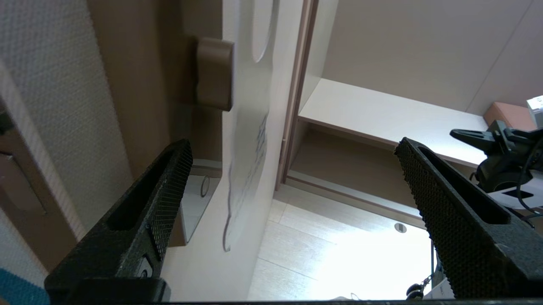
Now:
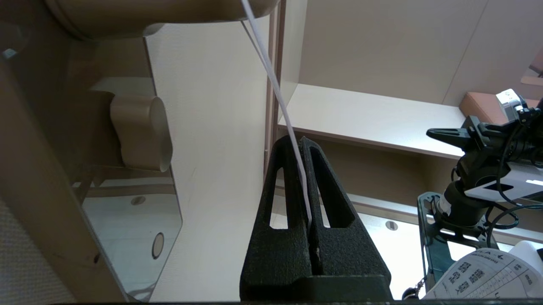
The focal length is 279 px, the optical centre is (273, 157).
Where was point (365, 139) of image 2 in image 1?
[384, 139]
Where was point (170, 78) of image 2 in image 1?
hidden
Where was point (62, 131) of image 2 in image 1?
[168, 56]
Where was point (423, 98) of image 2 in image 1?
[446, 104]
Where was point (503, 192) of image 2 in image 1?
[522, 199]
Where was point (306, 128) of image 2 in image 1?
[325, 122]
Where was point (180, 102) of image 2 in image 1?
hidden
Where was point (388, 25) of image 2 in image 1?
[419, 26]
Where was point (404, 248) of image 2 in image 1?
[411, 250]
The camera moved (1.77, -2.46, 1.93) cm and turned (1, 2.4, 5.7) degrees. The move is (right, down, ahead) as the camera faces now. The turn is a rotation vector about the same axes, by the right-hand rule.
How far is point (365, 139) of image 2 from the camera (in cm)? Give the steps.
In image 1: (384, 139)
Lens distortion: small
Without the rotation = (384, 139) rotated by (-1, -2.4, -5.7) degrees = (369, 134)
Parallax in y = 134 − 139 = -5 px, too small to triangulate
Estimated depth ≈ 112.8 cm
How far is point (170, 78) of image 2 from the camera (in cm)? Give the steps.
In image 1: hidden, so can't triangulate
Estimated depth ≈ 27.0 cm
